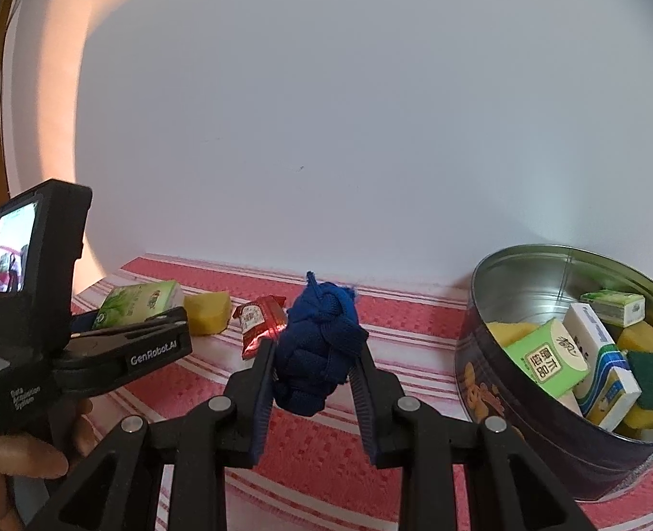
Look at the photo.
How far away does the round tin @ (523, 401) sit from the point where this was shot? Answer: The camera is 4.4 in from the round tin @ (523, 401).
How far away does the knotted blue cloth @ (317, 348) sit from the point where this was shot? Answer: The camera is 4.3 in from the knotted blue cloth @ (317, 348).
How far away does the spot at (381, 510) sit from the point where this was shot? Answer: The camera is 4.7 in from the spot at (381, 510).
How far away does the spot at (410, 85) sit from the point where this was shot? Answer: The camera is 9.7 in from the spot at (410, 85).
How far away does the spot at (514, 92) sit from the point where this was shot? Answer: The camera is 8.2 in from the spot at (514, 92).
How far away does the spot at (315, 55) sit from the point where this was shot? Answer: The camera is 10.3 in from the spot at (315, 55).
